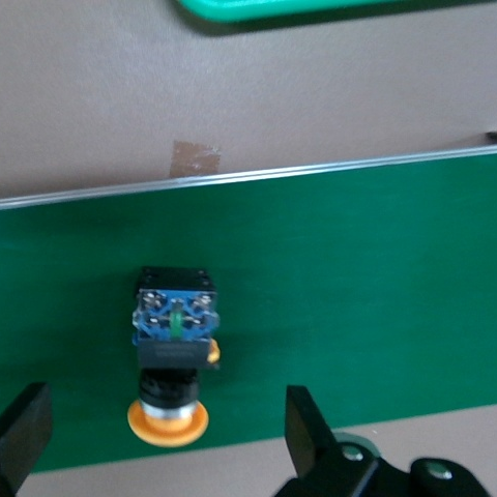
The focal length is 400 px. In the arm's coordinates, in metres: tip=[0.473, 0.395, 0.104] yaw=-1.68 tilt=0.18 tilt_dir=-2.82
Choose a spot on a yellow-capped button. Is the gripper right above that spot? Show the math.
Yellow-capped button: pixel (174, 357)
Going straight down, the gripper lands at: (171, 380)
Error right in the picture ≈ 0.002 m
Error up in the picture ≈ 0.013 m
Picture right, in the arm's axes = (cos(yaw), sin(yaw)) = (cos(-1.68), sin(-1.68)) = (-0.109, -0.994)
Picture up, in the arm's axes = (-sin(yaw), cos(yaw)) = (0.994, -0.109)
Move = error right × picture right + error up × picture up = 0.002 × (-0.109, -0.994) + 0.013 × (0.994, -0.109) = (0.013, -0.003) m
New position = tip + move = (0.473, 0.395) + (0.013, -0.003) = (0.486, 0.392) m
Length of the move = √(0.013² + (-0.003)²) = 0.013 m
Lined up (within 0.02 m)? 0.013 < 0.02, so yes
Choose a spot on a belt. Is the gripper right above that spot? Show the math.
Belt: pixel (361, 269)
Going straight down, the gripper lands at: (171, 380)
Error right in the picture ≈ 0.098 m
Error up in the picture ≈ 0.037 m
Picture right, in the arm's axes = (cos(yaw), sin(yaw)) = (cos(-1.68), sin(-1.68)) = (-0.109, -0.994)
Picture up, in the arm's axes = (-sin(yaw), cos(yaw)) = (0.994, -0.109)
Move = error right × picture right + error up × picture up = 0.098 × (-0.109, -0.994) + 0.037 × (0.994, -0.109) = (0.026, -0.101) m
New position = tip + move = (0.473, 0.395) + (0.026, -0.101) = (0.499, 0.294) m
Length of the move = √(0.026² + (-0.101)²) = 0.104 m
Lined up (within 0.02 m)? 0.104 ≥ 0.02, so no
